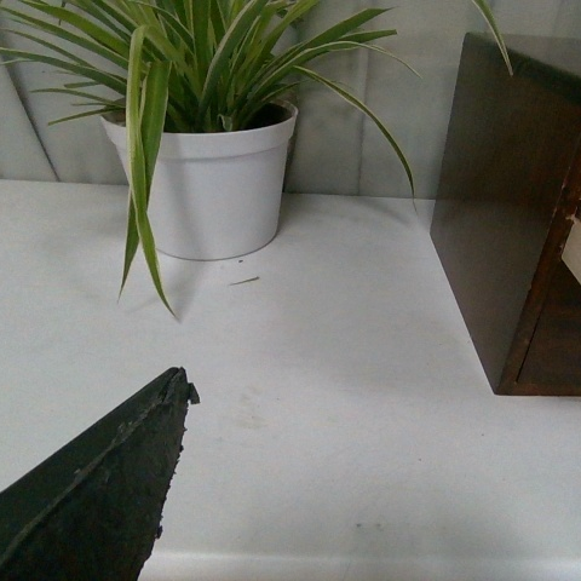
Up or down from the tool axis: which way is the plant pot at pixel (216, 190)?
down
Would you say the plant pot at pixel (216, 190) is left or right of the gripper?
left
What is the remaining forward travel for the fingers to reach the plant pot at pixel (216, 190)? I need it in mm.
approx. 341 millimetres
